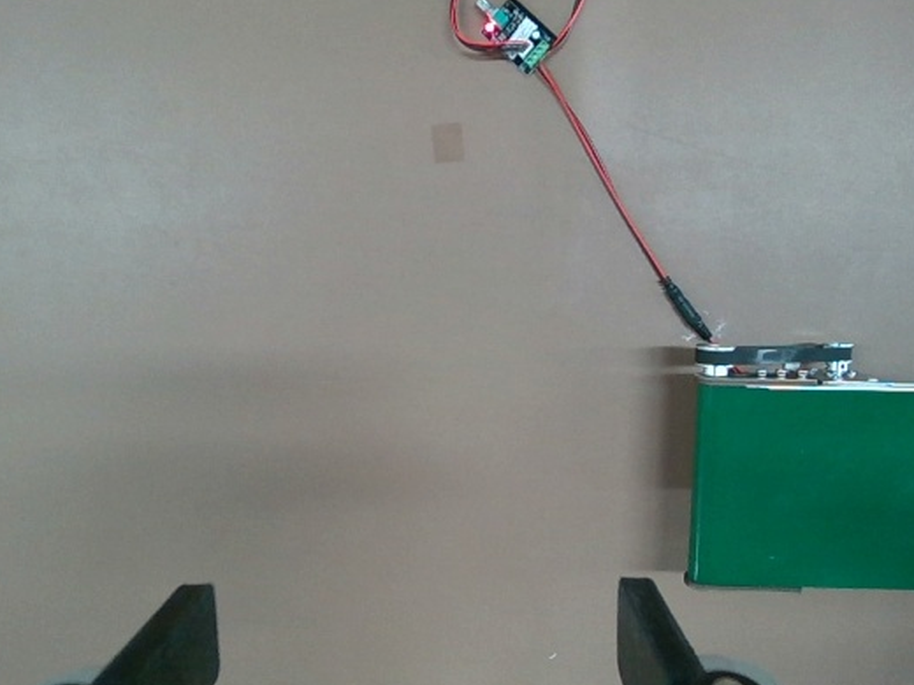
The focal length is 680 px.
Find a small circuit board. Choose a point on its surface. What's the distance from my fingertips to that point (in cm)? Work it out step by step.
Where the fingertips would meet: pixel (421, 596), depth ≈ 16.4 cm
Small circuit board: pixel (512, 25), depth ≈ 51.5 cm
Forward = object depth - fingertip depth = 51.5 - 16.4 = 35.1 cm
Right of the fingertips ≈ 4.7 cm
Down from the fingertips ≈ -30.1 cm
Straight-line distance = √(forward² + right² + down²) = √(35.1² + 4.7² + (-30.1)²) = 46.5 cm
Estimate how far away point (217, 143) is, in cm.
54.4
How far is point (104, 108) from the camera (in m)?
0.544
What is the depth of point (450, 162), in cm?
53.7
